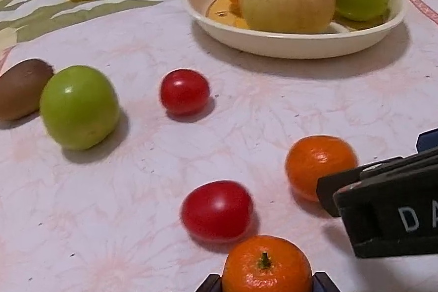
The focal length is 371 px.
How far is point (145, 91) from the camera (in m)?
0.255
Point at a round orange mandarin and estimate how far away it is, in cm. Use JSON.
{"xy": [266, 281], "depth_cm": 13.4}
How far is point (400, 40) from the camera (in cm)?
29.4
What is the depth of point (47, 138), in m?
0.232
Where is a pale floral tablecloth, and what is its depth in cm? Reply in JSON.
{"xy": [77, 232], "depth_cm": 18.7}
